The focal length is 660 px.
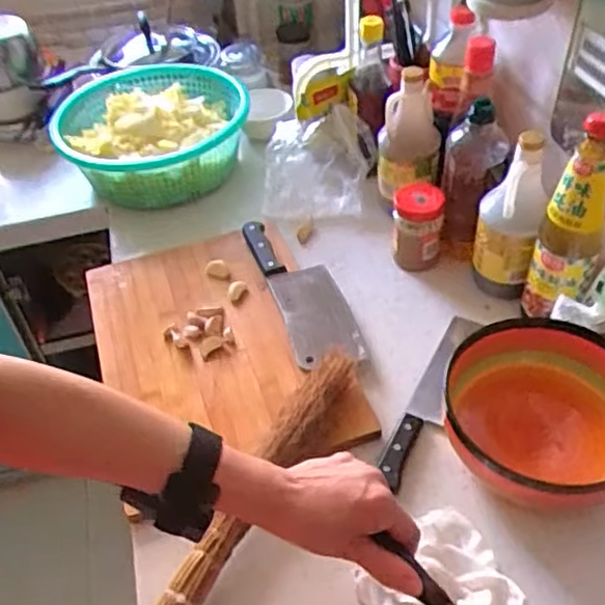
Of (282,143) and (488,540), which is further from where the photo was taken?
(282,143)

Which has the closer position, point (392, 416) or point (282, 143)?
point (392, 416)

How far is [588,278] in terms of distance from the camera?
2.442ft

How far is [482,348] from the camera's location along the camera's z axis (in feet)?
2.401

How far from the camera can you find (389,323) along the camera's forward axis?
34.16 inches

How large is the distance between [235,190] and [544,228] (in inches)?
19.82

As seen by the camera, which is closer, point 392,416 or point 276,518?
point 276,518

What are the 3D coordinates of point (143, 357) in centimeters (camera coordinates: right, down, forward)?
(-19.3, 6.7, 80.3)

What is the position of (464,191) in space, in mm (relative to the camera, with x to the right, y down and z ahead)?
(210, -144, 854)

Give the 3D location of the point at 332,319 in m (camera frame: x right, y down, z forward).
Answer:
(0.037, 0.021, 0.819)

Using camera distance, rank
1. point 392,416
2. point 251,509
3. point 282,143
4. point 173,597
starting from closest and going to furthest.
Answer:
point 251,509, point 173,597, point 392,416, point 282,143

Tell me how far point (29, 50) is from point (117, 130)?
29.9 cm

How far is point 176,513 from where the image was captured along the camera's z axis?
0.452 meters

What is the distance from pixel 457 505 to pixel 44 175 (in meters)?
0.939

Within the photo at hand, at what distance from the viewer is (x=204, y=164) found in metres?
0.992

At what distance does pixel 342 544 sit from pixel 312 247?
0.566 m

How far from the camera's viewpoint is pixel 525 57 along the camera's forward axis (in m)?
0.841

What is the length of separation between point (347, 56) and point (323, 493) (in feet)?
2.647

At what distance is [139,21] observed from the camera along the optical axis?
3.981ft

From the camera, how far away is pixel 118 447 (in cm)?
43.5

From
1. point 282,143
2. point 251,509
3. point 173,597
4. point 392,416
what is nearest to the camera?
point 251,509

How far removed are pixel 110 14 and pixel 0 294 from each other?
588mm

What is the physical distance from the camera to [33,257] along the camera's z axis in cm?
135.3
